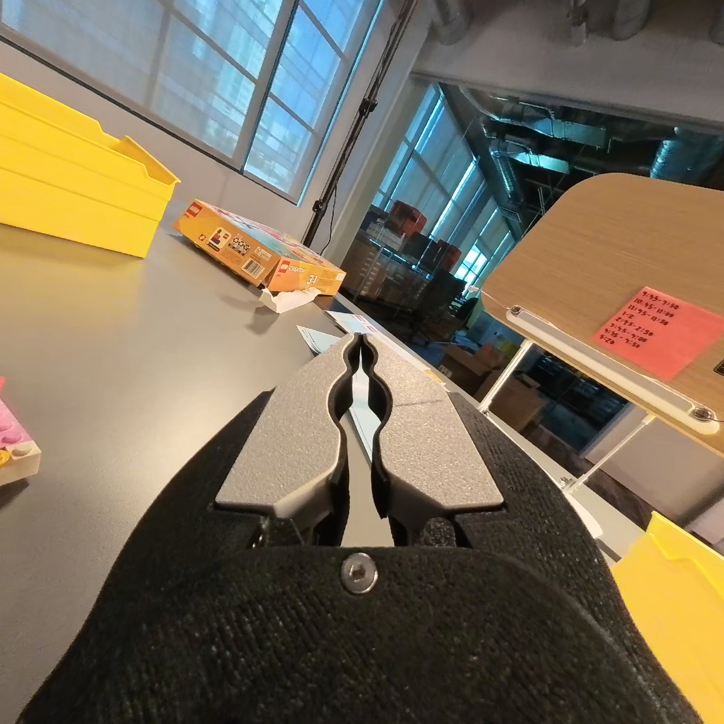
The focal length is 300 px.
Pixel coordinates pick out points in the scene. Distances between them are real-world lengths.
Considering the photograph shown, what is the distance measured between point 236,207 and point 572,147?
373.0cm

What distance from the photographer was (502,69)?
254.2 cm

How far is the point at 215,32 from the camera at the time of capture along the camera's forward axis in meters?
2.253

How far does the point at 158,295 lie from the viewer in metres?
0.313

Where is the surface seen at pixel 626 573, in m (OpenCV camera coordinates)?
(0.149, 0.119, 0.171)

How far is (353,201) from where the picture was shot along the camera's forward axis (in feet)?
11.598

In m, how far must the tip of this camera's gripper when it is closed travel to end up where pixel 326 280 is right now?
0.512

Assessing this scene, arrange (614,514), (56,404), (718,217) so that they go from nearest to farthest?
(56,404)
(718,217)
(614,514)

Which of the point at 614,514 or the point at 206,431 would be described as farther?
the point at 614,514

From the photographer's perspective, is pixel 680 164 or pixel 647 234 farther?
pixel 680 164

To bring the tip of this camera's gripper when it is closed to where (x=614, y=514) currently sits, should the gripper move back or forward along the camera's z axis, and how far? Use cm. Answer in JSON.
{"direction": "forward", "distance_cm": 27.8}

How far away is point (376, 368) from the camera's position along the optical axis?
10.7cm

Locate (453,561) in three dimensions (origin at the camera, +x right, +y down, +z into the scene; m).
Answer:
(0.016, 0.034, 0.051)

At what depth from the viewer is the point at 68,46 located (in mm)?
1856

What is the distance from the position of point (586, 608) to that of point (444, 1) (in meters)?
3.950

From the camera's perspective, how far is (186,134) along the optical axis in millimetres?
2462

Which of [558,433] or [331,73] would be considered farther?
[558,433]

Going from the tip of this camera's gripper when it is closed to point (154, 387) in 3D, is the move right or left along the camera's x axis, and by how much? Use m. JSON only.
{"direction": "left", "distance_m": 0.141}

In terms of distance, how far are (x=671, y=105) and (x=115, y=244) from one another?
318.6 centimetres

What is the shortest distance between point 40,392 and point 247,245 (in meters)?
0.366

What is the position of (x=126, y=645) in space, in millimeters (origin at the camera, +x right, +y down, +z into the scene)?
(-33, 40, 43)

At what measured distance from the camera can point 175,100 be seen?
2317mm

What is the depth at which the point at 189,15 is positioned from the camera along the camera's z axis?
211.9 cm

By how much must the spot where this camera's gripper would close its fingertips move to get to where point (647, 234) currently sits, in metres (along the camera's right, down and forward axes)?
(0.326, -0.132, 0.194)

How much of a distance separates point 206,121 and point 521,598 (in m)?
3.448

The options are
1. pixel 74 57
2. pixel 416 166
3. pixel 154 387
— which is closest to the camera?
pixel 154 387

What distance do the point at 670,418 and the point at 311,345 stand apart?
38.1 centimetres
